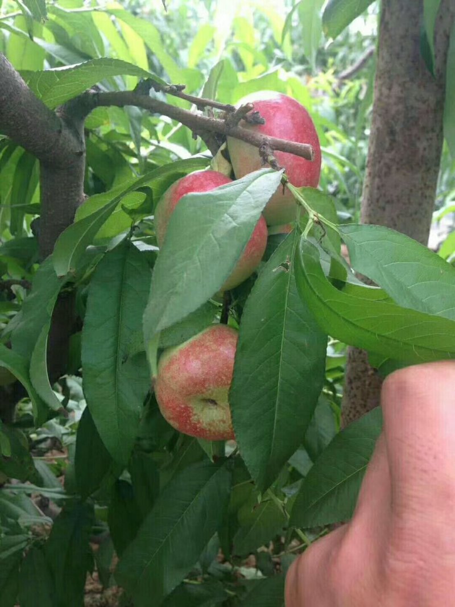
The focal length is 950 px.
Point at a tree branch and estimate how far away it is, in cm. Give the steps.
Location: (198, 122)
Endpoints: (87, 93), (313, 153)
Span in the image = sqrt((313 - 87)**2 + (153 - 93)**2) = 234 px
True span ~ 12.5 cm
Depth = focal length * true span / span in the image = 950 * 12.5 / 234 = 50.7 cm
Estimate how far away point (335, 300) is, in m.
0.42
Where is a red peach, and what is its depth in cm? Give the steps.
Location: (281, 127)
Endpoints: (272, 91), (287, 222)
Span in the image = sqrt((287 - 272)**2 + (222 - 91)**2) = 132 px
True span ~ 7.1 cm
Depth = focal length * true span / span in the image = 950 * 7.1 / 132 = 51.1 cm
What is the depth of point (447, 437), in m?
0.36
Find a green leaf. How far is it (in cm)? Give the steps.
Location: (274, 368)
Endpoints: (264, 488), (291, 234)
Span in the image = sqrt((291 - 264)**2 + (488 - 234)**2) = 255 px
True span ~ 12.4 cm
Depth = focal length * true span / span in the image = 950 * 12.4 / 255 = 46.2 cm
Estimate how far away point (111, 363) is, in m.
0.51
